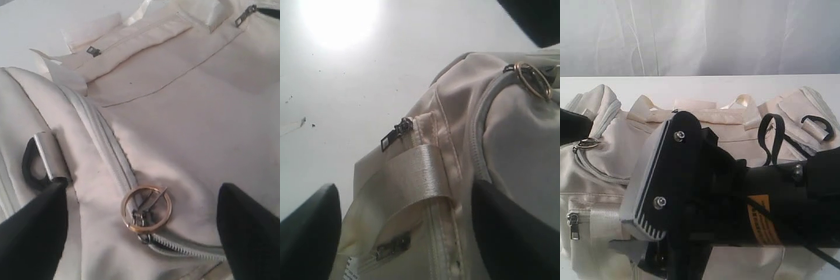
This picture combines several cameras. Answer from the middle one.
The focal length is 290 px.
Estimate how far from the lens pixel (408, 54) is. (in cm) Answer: 53.9
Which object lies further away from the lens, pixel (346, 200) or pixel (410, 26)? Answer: pixel (410, 26)
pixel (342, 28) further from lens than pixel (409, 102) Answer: yes
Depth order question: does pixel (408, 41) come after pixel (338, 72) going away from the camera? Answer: yes
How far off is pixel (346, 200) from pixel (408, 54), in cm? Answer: 31.6
